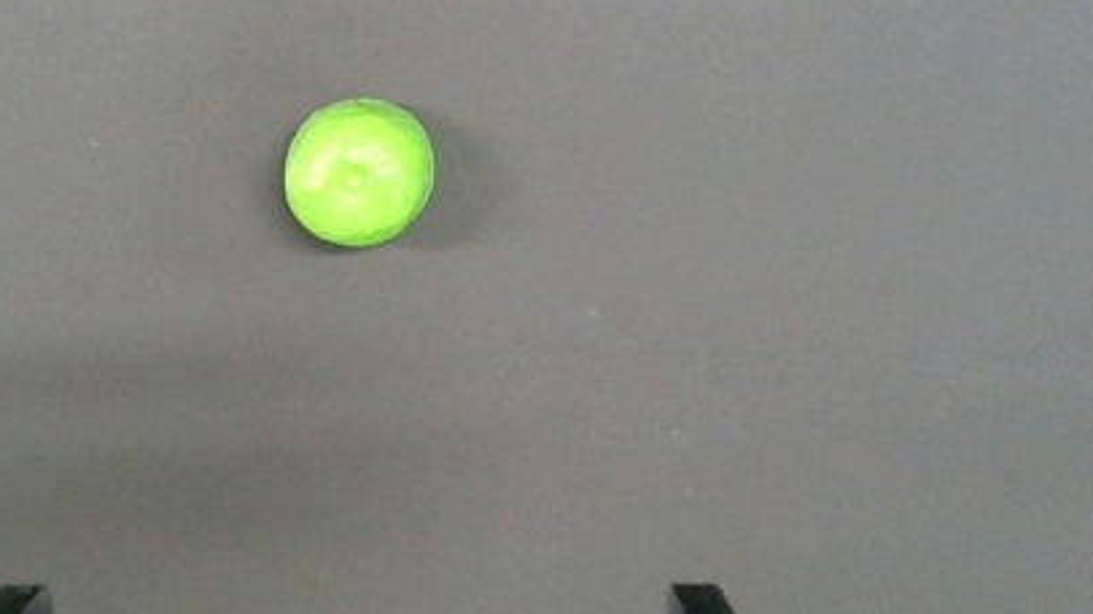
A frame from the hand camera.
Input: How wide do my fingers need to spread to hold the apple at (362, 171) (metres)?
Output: 0.076 metres
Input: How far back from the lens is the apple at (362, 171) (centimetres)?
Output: 51.0 centimetres
